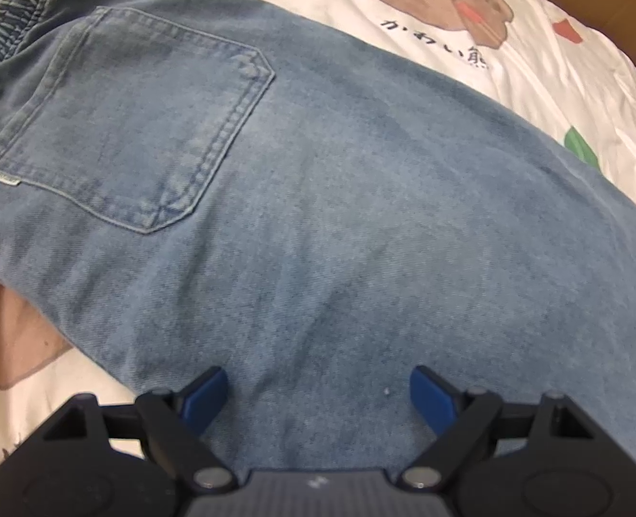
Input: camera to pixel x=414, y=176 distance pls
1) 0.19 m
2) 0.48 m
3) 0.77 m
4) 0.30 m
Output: 1)
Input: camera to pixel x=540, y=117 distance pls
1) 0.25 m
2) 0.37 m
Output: 1)
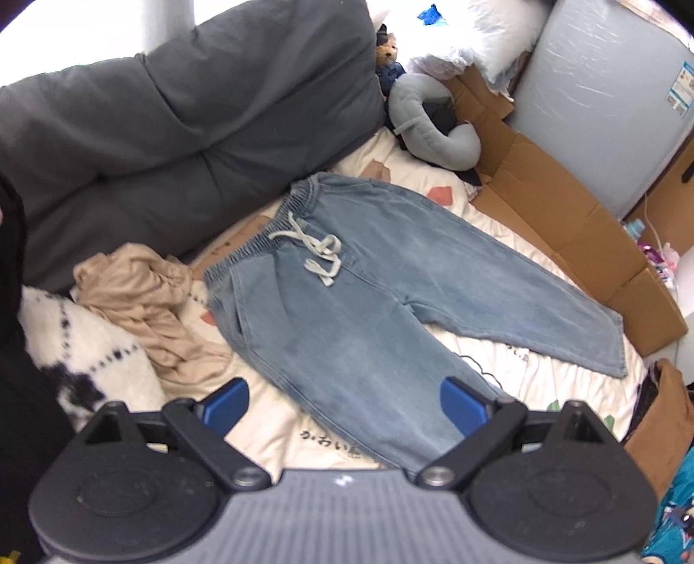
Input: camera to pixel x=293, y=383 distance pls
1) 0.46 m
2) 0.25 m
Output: 1)
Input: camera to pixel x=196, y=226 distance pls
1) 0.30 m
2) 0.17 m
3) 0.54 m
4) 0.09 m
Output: 3)
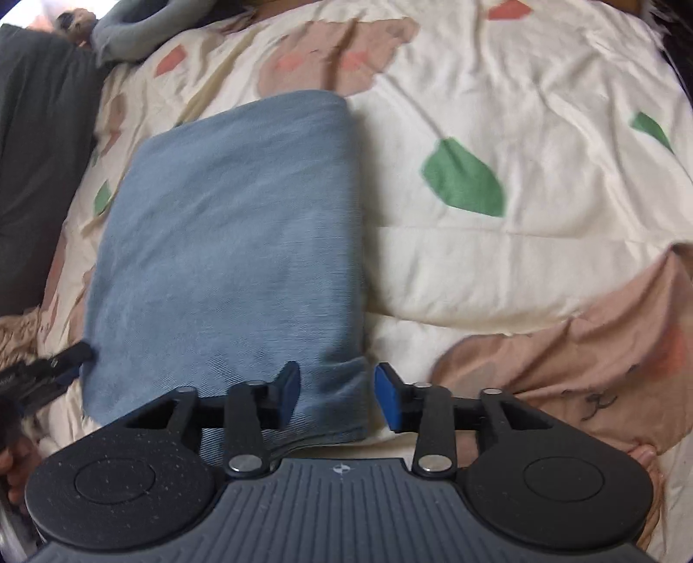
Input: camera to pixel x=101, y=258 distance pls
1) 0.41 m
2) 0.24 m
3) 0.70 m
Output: 2)
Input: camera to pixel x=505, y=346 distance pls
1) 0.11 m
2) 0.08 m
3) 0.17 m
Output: 3)
